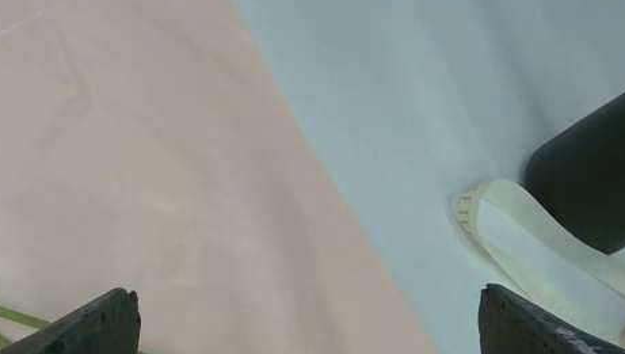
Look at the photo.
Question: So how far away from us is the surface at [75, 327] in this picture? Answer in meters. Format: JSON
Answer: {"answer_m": 0.110}

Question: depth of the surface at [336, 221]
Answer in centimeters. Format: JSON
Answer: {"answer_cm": 37.3}

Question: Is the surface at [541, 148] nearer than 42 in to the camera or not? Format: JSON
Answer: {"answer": true}

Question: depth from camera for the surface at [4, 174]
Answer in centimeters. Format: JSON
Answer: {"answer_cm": 30.6}

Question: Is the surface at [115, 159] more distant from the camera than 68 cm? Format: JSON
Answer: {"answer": false}

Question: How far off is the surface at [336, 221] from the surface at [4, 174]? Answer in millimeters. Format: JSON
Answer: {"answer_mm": 191}

